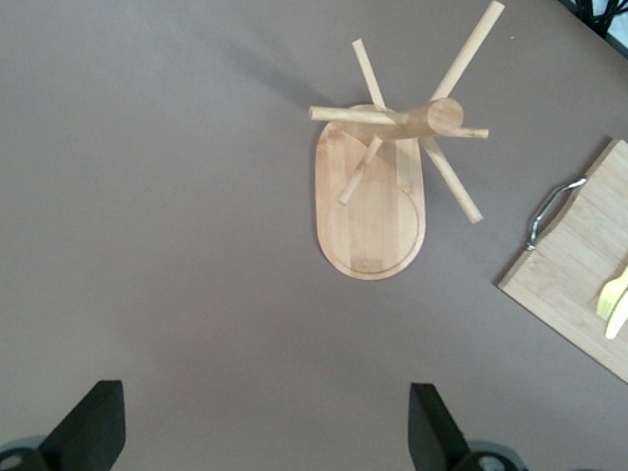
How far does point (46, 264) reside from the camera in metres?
0.598

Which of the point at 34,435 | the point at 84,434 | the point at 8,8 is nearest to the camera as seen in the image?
the point at 84,434

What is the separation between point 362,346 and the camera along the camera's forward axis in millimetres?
650

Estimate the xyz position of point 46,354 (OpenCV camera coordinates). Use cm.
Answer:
(-34.9, 15.5, 61.8)

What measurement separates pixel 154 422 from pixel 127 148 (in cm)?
36.5

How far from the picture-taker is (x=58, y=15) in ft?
1.810

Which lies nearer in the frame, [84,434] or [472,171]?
[84,434]

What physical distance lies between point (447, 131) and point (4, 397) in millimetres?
647

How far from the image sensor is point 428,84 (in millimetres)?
601

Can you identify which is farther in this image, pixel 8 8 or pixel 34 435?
pixel 34 435

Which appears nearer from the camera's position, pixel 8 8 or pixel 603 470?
pixel 8 8

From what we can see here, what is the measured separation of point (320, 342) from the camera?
0.645m

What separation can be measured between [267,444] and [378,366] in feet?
0.610

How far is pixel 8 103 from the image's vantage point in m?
0.563

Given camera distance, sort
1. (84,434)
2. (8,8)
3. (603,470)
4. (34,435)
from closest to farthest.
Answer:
(84,434), (8,8), (34,435), (603,470)

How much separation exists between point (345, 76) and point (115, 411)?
520 millimetres

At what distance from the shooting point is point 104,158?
22.94 inches

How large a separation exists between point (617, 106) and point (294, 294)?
0.478 meters

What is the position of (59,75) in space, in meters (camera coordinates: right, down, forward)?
(-0.306, -0.192, 0.563)

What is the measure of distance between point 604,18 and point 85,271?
725mm

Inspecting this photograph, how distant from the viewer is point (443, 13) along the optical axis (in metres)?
0.589

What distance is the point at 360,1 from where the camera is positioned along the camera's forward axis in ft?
1.898

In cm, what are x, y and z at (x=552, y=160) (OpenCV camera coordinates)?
(30.6, -9.7, 63.0)
